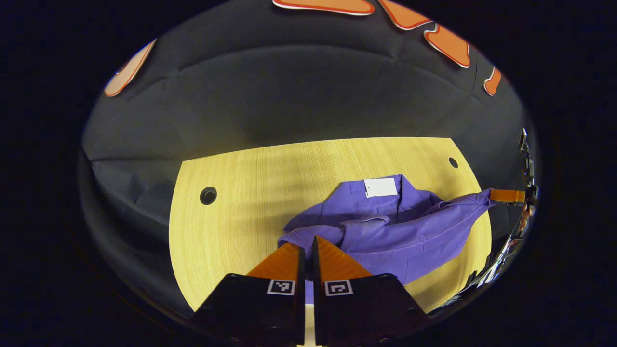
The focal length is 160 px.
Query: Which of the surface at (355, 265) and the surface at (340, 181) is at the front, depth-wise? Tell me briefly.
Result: The surface at (355, 265), I think.
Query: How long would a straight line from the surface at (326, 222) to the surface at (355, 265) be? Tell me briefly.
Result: Just about 23.6 cm.
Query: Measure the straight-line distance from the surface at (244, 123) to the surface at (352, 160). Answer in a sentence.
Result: My estimate is 30.5 cm.
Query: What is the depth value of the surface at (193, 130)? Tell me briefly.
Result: Depth: 27.9 cm.
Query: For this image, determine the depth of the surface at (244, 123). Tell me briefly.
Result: Maybe 30.7 cm.
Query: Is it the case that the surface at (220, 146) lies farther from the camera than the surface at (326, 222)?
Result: Yes
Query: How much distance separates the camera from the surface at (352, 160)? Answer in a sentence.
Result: It's roughly 42.5 cm from the lens.
